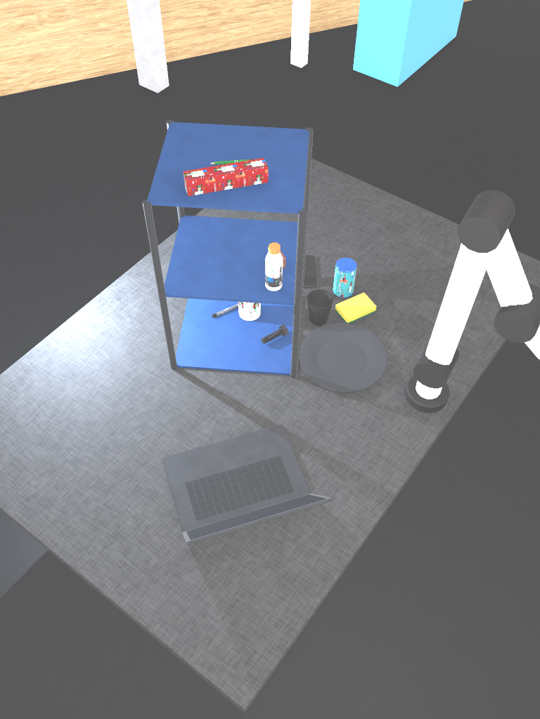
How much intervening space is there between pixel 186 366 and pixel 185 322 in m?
0.172

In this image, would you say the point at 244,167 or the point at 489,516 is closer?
the point at 244,167

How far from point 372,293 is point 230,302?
0.459 metres

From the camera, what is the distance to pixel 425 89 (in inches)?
171.65

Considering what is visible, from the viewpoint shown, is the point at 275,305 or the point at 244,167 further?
the point at 275,305

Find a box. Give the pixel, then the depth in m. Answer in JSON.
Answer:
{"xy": [226, 177], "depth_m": 1.622}

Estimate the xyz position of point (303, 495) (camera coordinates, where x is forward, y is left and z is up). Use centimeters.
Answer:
(184.6, -8.7, -35.4)

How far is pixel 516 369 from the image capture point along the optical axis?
303.6cm

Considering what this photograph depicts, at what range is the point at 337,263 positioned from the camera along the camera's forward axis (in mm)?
2215

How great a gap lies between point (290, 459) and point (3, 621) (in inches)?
47.74

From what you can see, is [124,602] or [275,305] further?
[275,305]

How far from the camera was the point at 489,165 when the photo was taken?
3.902 m

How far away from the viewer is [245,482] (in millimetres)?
1867

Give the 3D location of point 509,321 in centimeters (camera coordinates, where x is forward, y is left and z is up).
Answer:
(158.2, -53.3, 8.4)

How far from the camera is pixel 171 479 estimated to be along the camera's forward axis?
187.1 centimetres

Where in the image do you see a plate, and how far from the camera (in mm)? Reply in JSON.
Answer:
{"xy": [342, 357], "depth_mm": 2136}

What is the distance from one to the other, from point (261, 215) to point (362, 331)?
634mm

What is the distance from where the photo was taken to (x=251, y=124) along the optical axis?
412.2cm

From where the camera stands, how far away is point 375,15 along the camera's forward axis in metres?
4.151
